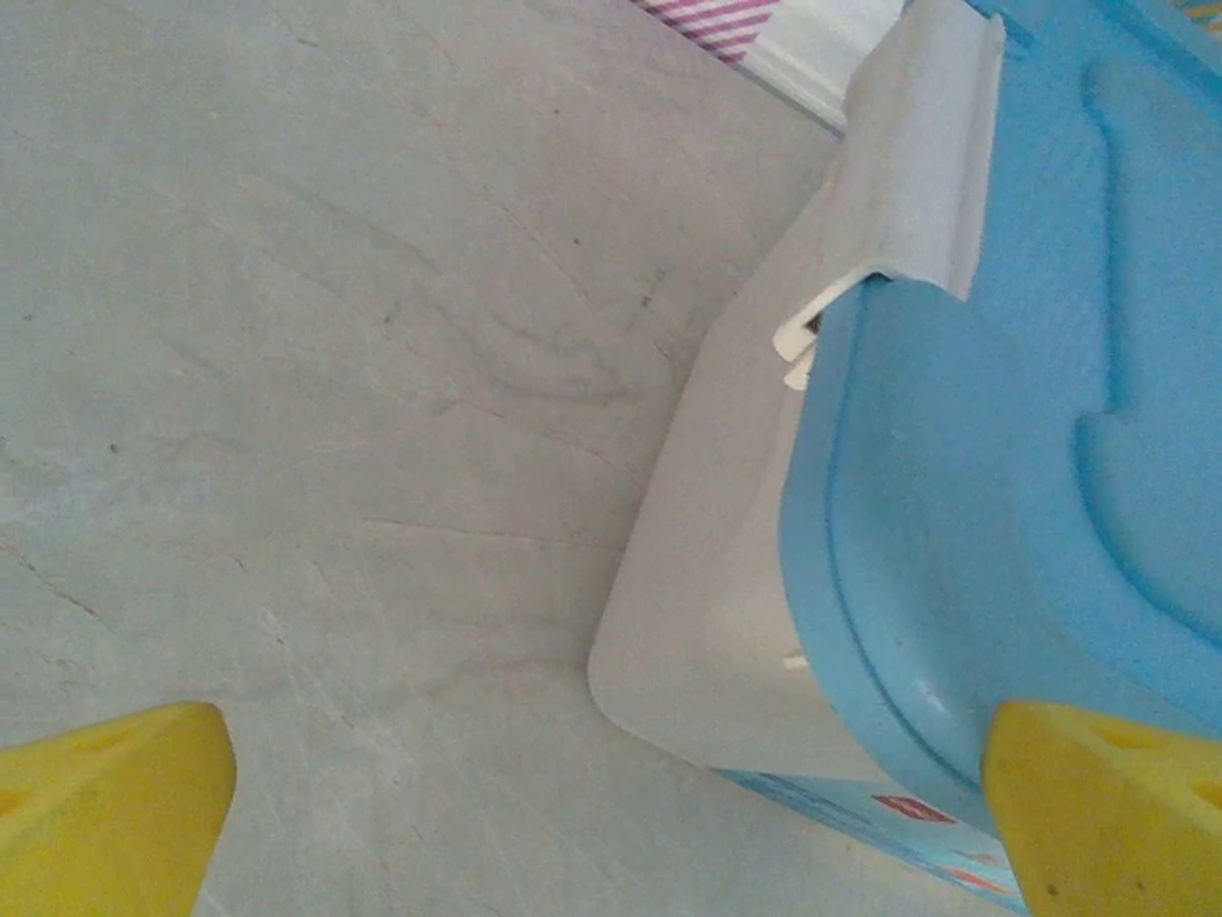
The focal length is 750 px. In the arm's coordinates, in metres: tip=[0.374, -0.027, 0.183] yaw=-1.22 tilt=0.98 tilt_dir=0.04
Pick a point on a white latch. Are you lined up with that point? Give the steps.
White latch: pixel (925, 161)
Spot straight below the gripper: (383, 795)
Gap right in the image ~ 0.057 m
Gap up in the image ~ 0.103 m
Image right, in the arm's axes = (cos(yaw), sin(yaw)) = (cos(-1.22), sin(-1.22)) = (0.344, -0.939)
Image up, in the arm's axes = (-sin(yaw), cos(yaw)) = (0.939, 0.344)
Move = gap right * image right + gap up * image up = 0.057 * (0.344, -0.939) + 0.103 * (0.939, 0.344) = (0.116, -0.018) m
Target = tip + move = (0.374, -0.027) + (0.116, -0.018) = (0.490, -0.045) m
Distance to move = sqrt(0.116**2 + (-0.018)**2) = 0.117 m
Lined up (within 0.02 m)? 0.117 >= 0.02, so no
